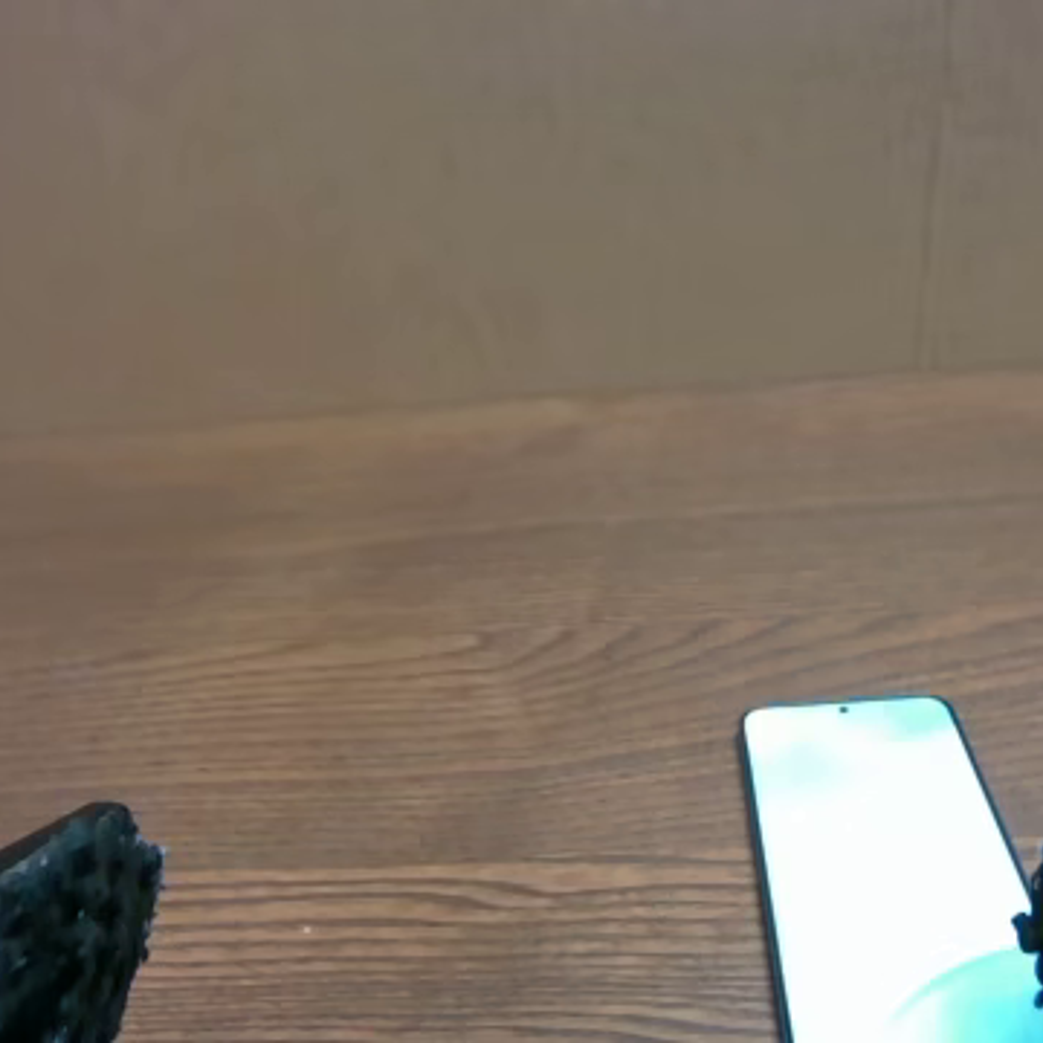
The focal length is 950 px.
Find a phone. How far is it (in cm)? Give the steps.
Location: (890, 879)
Endpoints: (762, 896), (1014, 860)
Size in pixels = sqrt((1014 - 762)**2 + (896 - 860)**2) = 255 px
True size ~ 7.5 cm
Distance = focal length * true size / size in pixels = 950 * 7.5 / 255 = 27.9 cm
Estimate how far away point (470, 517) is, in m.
0.499
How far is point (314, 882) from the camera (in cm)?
30.3
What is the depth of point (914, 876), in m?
0.275
